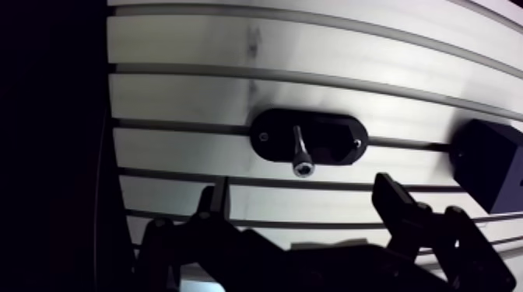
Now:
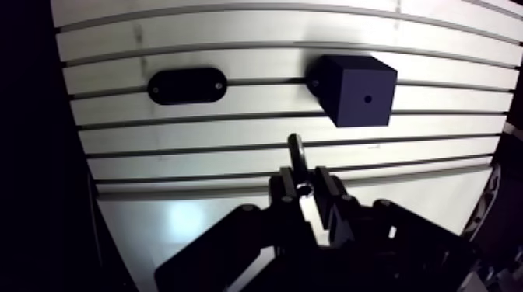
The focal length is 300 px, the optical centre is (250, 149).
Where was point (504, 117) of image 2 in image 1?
out of view
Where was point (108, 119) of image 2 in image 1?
[175, 166]
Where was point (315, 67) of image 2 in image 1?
[462, 133]
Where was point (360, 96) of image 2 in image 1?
[518, 180]
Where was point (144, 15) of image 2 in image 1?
[265, 17]
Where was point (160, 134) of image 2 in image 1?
[252, 199]
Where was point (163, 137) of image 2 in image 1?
[256, 204]
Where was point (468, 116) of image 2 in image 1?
out of view
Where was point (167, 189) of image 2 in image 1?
hidden
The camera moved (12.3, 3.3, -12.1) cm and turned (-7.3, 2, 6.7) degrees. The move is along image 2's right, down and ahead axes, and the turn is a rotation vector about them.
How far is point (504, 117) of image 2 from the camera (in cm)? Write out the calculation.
Same point in image 1: out of view, so can't triangulate
Depth ~ 45.0 cm
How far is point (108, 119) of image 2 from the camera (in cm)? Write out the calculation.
Same point in image 1: (175, 166)
Lens distortion: too large to triangulate
Depth ~ 39.3 cm
